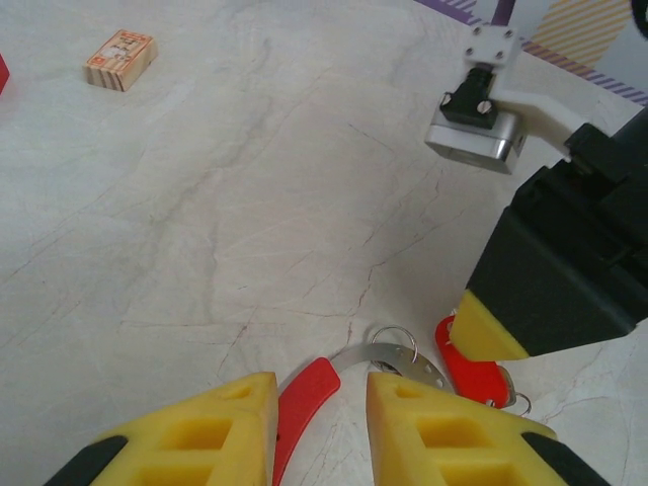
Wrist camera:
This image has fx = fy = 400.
What distance separates the small wooden block seen at <127, 55> from the camera? Roughly is fine. Tell me briefly.
12 in from the camera.
